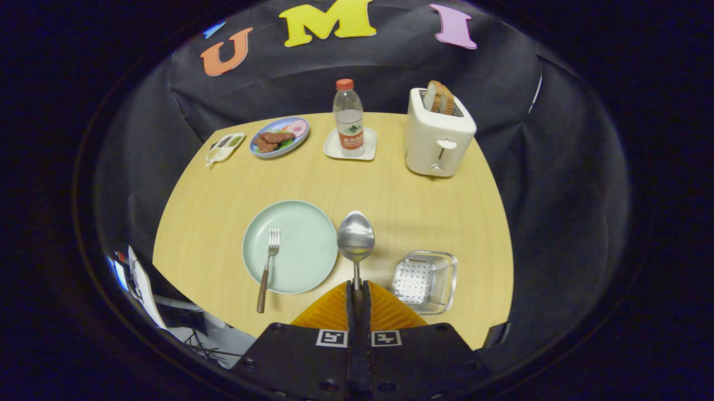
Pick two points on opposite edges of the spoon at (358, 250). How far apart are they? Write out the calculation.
Physical size ~ 3.0 cm
Edges: (339, 250), (372, 250)
Apparent size = 372 - 339 = 33 px
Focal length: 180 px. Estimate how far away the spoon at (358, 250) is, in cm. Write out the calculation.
Depth = focal length * physical size / apparent size = 180 * 3.0 / 33 = 16.4 cm
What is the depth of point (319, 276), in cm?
29.0
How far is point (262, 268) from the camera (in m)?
0.30
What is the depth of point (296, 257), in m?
0.32
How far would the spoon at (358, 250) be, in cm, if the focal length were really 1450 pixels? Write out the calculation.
Depth = focal length * physical size / apparent size = 1450 * 3.0 / 33 = 131.8 cm
